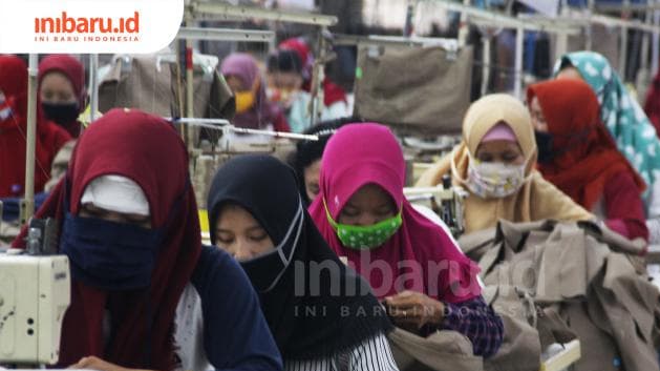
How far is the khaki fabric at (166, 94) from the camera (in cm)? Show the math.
Opposite edges: (105, 66), (235, 110)
Physical span ≈ 33.4 cm
Span in the image = sqrt((235 - 105)^2 + (110 - 66)^2) = 137 px
Focal length ≈ 3400 px
Distance from the camera = focal length * physical span / span in the image = 3400 * 33.4 / 137 = 828.9 cm
